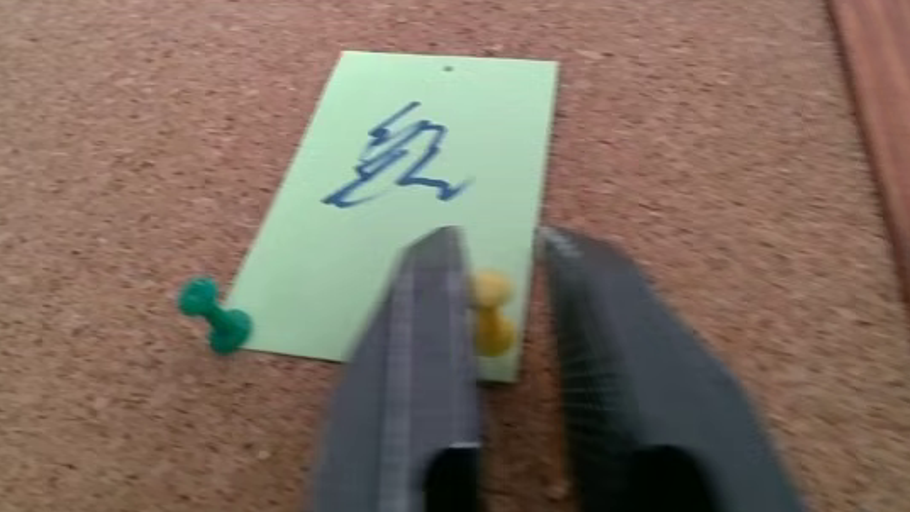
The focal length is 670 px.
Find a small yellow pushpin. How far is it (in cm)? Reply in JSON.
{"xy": [492, 289], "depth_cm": 10.7}
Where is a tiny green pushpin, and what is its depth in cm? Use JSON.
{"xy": [197, 300], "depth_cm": 10.4}
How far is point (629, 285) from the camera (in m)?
0.081
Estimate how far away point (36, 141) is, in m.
0.152
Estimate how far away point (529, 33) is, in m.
0.154
